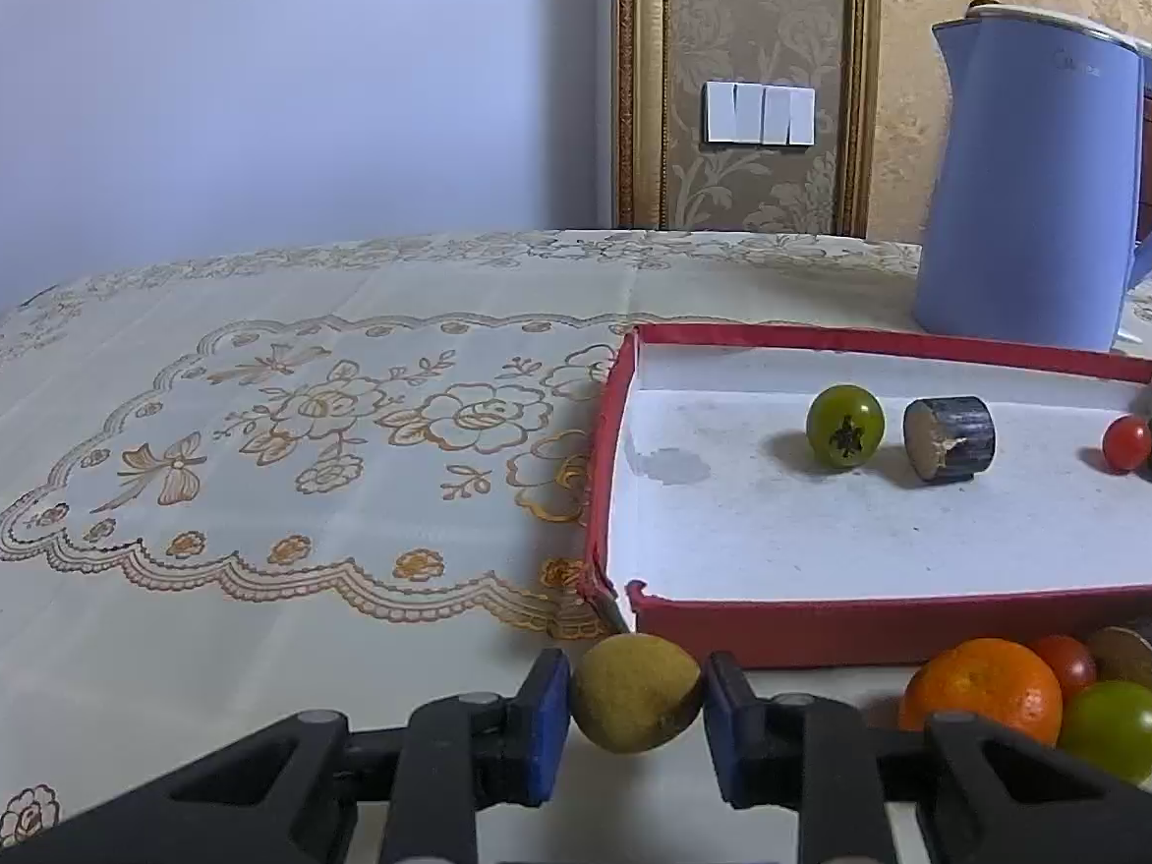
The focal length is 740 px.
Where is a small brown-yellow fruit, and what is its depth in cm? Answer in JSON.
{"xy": [637, 693], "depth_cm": 13.2}
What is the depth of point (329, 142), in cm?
88.9
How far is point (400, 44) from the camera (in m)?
0.846
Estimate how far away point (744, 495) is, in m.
0.286
